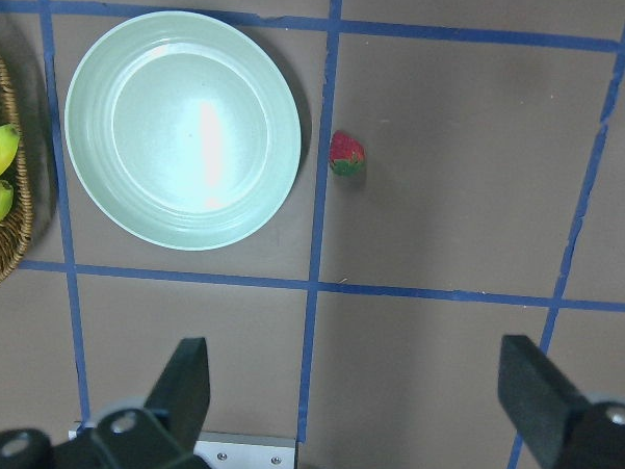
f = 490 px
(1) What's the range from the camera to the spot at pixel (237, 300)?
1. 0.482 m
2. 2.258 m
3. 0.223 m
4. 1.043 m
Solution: 1.
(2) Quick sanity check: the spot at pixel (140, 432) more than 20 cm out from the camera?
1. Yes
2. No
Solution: 2.
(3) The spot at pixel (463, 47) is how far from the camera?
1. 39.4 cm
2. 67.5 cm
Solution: 1.
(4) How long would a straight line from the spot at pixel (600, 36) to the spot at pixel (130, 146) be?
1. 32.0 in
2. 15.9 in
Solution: 2.
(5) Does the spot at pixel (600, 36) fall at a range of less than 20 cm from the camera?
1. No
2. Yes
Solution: 1.
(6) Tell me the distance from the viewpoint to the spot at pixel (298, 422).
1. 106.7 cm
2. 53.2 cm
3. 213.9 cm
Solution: 2.
